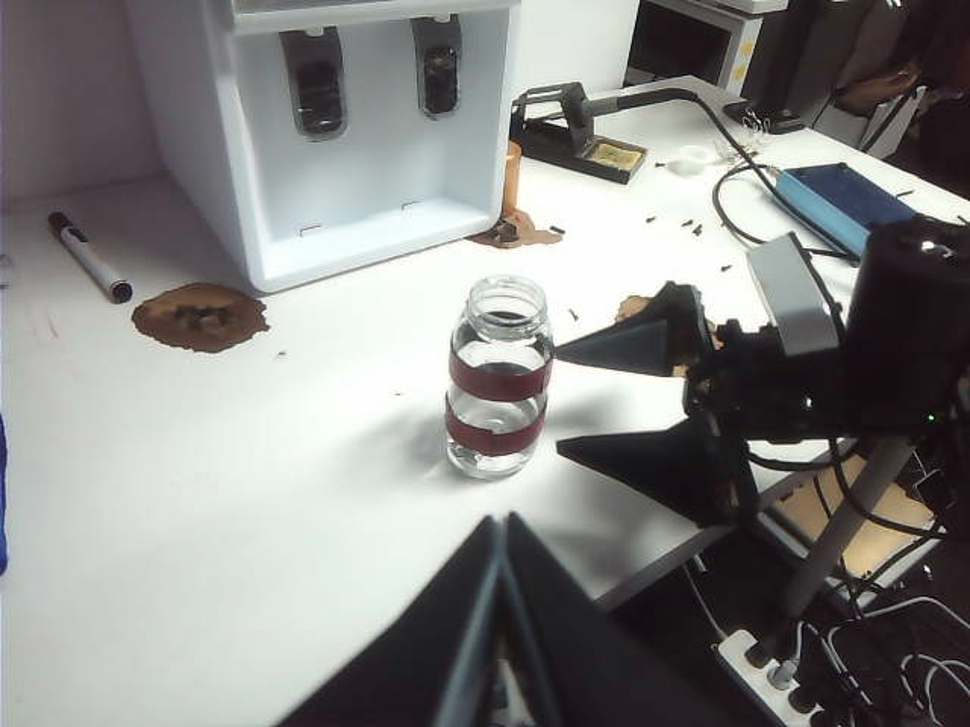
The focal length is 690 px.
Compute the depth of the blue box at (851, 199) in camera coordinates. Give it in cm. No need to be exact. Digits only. 73
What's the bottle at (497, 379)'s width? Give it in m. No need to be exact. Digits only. 0.06
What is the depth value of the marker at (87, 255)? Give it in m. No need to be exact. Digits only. 0.61
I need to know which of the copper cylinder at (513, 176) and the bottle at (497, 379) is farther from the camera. copper cylinder
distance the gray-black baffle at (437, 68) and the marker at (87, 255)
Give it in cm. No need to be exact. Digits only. 35
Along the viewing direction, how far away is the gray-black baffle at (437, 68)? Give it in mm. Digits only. 548
